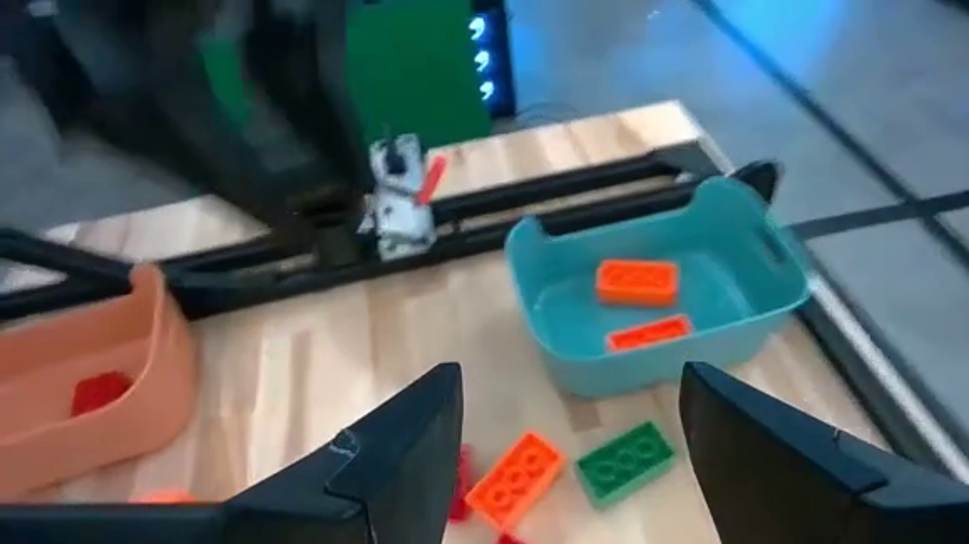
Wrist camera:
Q1. Would you say the orange block at column 514, row 474 or the teal bin is farther from the camera?
A1. the teal bin

Q2. For my lab report, what is the width of the green block at column 623, row 459?
A2. 3.7 cm

Q3. What is the real-world size of the green block at column 623, row 459 at its longest?
A3. 6.6 cm

Q4. Distance of the green block at column 623, row 459 from the lens?
A4. 36.9 cm

